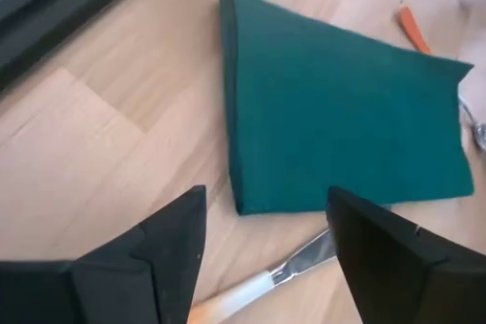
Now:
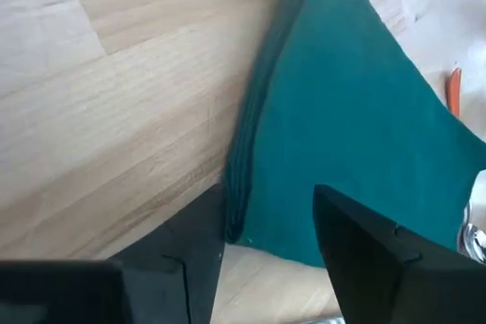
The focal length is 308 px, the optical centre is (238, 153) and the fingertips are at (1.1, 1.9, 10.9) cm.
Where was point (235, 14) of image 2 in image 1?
[204, 70]
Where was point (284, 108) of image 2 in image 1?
[253, 112]
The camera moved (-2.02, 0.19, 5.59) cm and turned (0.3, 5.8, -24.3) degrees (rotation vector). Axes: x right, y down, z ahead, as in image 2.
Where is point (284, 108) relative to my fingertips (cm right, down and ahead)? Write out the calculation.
In image 1: (253, 112)
Lens distortion: small
Corrected for the turn = (253, 112) rotated by (-0.3, -5.8, 24.3) degrees = (238, 117)
Parallax in x = 238 - 284 = -46 px
Pixels from centre = 238 - 238 = 0 px
Depth = (focal length × move right - pixels from centre × move ahead) / parallax = (308 × (-2.02) - 0 × 5.59) / (-46) = (-622.16 - 0) / (-46) = -622.16 / (-46) = 13.5 cm
Right of the camera = (x - centre x) × depth / focal length = (284 - 238) × 13.5 / 308 = 2.0 cm
Down from the camera = (y - centre y) × depth / focal length = (108 - 153) × 13.5 / 308 = -2.0 cm
Offset = (right, down, depth) - fingertips = (2.0, -2.0, 13.5) - (1.1, 1.9, 10.9) = (0.9, -3.9, 2.6) cm
Would the fingertips close on that exact spot? no
